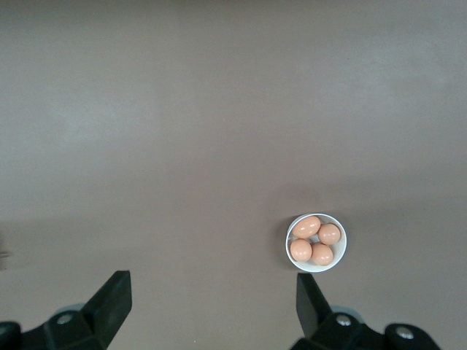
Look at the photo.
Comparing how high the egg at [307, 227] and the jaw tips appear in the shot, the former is higher.
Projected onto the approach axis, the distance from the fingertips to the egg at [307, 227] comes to 371mm.
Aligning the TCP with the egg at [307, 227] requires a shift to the right.
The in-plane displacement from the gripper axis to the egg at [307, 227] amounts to 154mm to the right and 84mm down.
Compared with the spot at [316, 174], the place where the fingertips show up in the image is lower.
